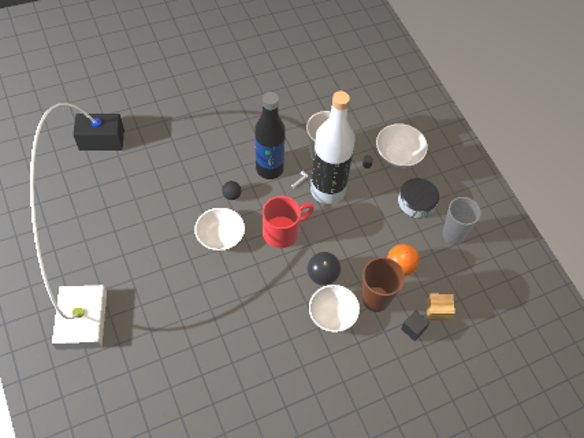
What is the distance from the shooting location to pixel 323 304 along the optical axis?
1.37m

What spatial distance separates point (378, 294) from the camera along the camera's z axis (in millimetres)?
1272

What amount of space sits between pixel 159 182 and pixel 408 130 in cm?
55.4

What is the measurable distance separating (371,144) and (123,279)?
0.60 meters

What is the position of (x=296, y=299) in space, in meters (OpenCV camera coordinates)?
(0.009, 0.157, 1.376)

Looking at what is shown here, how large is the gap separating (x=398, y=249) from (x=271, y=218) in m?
0.27

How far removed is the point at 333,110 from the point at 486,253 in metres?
0.46

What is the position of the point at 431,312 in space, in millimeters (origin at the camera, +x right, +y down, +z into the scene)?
(270, 181, 1329)

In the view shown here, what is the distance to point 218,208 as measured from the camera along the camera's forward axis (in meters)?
1.44

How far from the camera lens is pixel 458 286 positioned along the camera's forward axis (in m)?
1.40

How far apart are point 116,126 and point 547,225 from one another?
140.0 centimetres

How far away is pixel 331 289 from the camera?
53.72 inches

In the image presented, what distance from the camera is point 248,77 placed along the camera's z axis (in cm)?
165.8

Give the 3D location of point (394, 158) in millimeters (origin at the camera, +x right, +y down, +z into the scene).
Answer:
(230, -137, 1552)

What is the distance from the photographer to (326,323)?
134.6 centimetres

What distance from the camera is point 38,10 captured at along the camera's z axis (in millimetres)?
1735

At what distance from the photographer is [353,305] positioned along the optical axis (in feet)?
4.44
